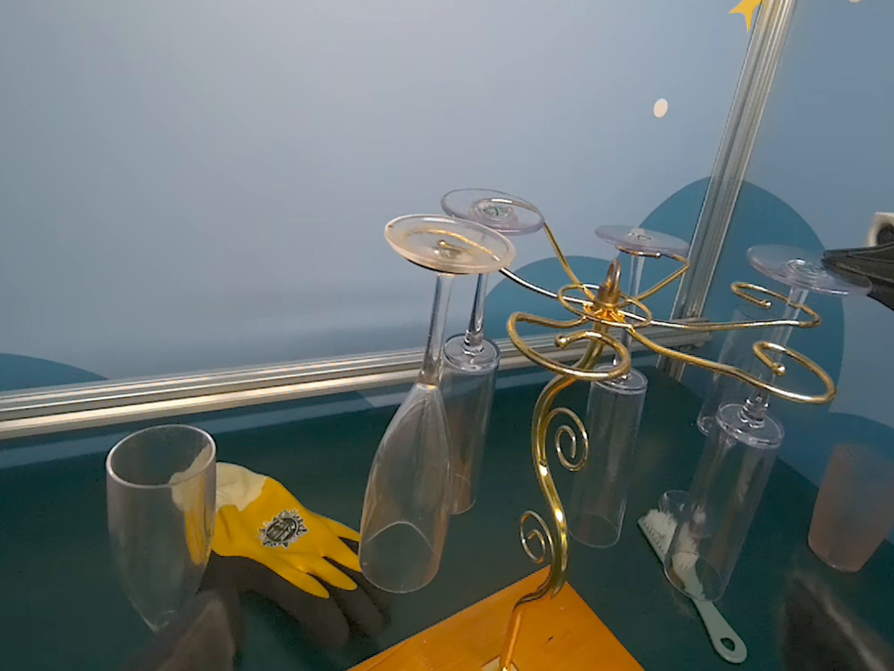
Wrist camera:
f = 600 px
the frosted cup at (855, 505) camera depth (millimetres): 652
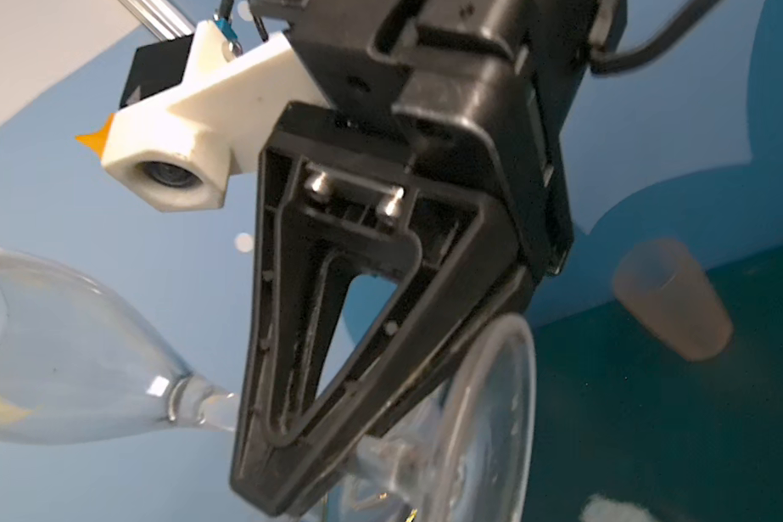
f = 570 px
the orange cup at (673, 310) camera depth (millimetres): 585
